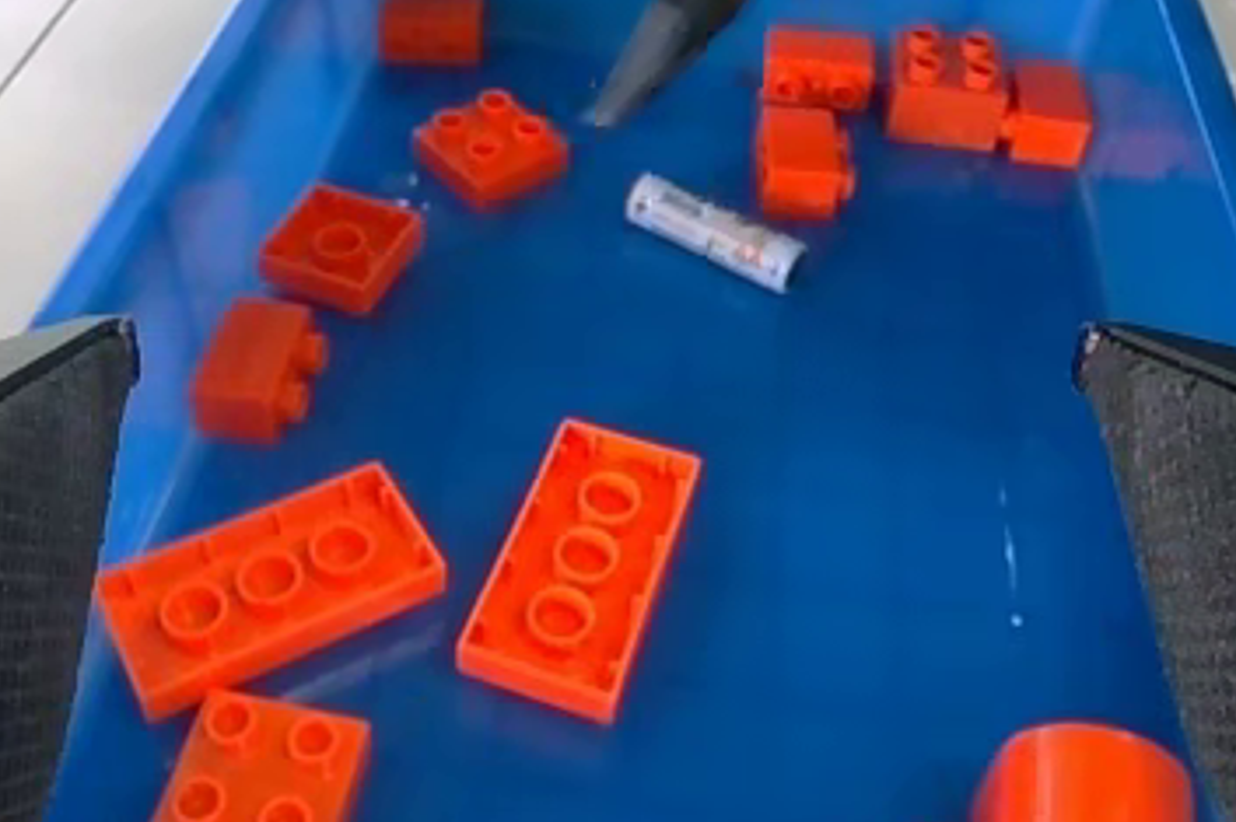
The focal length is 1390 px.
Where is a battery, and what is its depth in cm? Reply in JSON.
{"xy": [681, 218], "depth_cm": 33.7}
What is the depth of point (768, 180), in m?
0.343
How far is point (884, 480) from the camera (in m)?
0.288
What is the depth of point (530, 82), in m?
0.395
